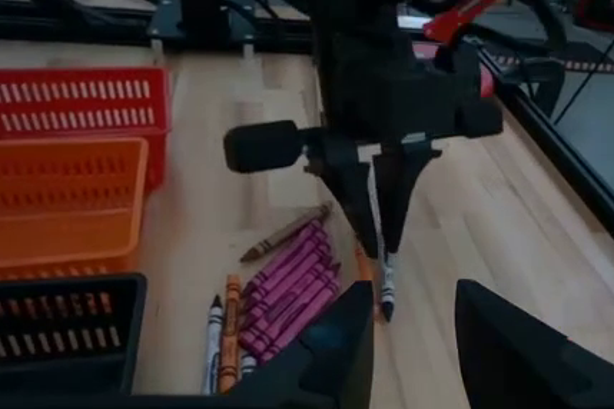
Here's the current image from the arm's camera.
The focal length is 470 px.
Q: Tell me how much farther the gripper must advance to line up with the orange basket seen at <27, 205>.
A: 21.1cm
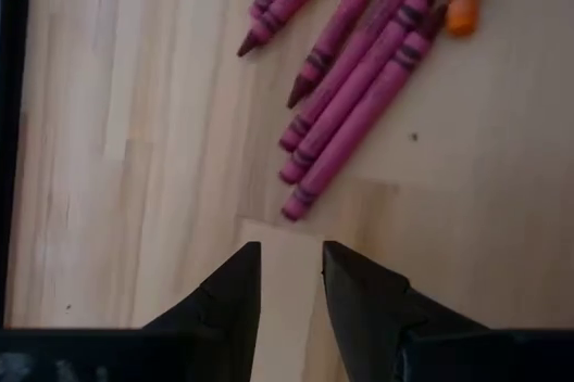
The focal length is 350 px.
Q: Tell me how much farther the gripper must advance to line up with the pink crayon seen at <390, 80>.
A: 3.2cm
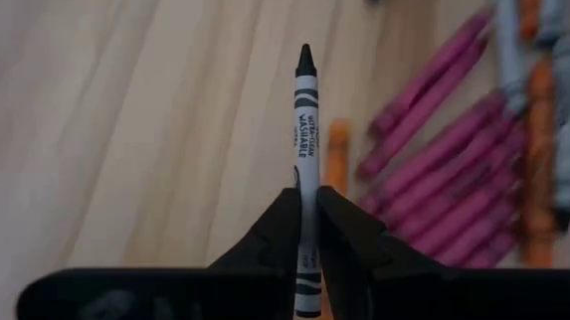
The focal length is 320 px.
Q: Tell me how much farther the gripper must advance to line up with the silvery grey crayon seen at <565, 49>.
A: 5.6cm
